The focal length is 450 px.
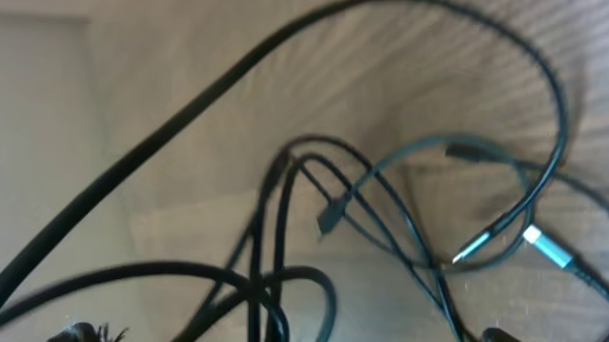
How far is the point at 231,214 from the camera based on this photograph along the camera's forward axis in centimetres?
54.9

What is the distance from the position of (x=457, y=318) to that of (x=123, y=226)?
715mm

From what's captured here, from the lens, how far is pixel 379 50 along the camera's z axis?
33.6cm

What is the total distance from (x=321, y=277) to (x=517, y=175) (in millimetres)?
218

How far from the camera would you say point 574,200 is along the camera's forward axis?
0.821 ft

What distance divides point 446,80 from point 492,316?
0.522ft

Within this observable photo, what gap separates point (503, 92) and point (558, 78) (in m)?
0.031

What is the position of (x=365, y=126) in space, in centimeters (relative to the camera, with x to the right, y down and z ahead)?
(4.8, -3.5, 35.9)

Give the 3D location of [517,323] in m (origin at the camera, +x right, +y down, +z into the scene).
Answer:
(0.135, 0.097, 0.287)

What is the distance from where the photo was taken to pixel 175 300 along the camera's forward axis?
745 millimetres

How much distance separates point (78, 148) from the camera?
0.839 meters

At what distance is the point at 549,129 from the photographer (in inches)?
10.03

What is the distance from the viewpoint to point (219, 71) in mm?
514

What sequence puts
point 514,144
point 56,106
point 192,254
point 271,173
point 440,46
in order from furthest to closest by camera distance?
1. point 56,106
2. point 192,254
3. point 271,173
4. point 440,46
5. point 514,144

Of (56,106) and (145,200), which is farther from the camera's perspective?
(56,106)

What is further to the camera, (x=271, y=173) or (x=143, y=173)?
(x=143, y=173)

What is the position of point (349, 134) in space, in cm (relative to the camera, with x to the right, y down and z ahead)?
(3.7, -3.0, 37.4)

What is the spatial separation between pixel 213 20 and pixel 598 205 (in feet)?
1.356

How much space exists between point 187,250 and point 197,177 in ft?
0.428

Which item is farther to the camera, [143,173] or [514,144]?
[143,173]

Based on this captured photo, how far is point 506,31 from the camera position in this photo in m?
0.264

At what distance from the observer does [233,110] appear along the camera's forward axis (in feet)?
1.653

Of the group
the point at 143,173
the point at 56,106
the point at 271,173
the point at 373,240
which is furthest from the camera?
the point at 56,106
